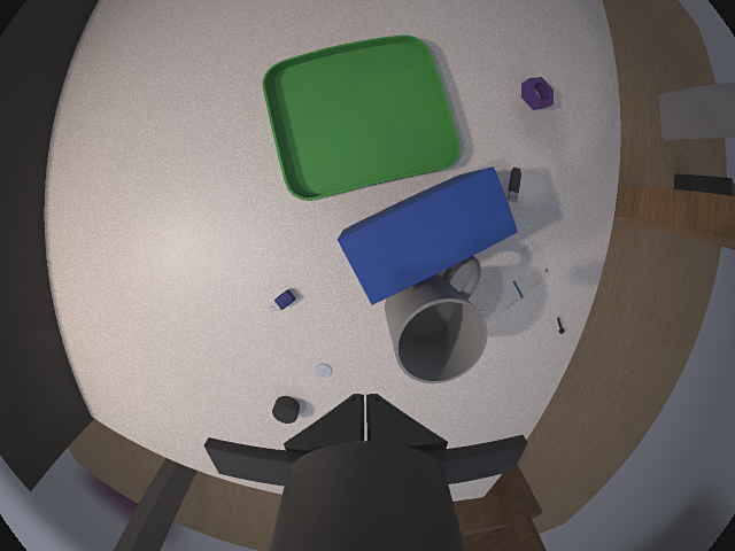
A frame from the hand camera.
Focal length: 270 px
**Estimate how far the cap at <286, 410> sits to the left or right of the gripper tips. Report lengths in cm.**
left by 10.6 cm

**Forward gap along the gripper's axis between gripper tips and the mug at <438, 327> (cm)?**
18.4 cm

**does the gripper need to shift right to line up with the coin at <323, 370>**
nope

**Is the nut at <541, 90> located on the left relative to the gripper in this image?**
nope

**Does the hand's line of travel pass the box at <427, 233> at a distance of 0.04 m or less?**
nope

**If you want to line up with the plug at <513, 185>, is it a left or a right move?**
right

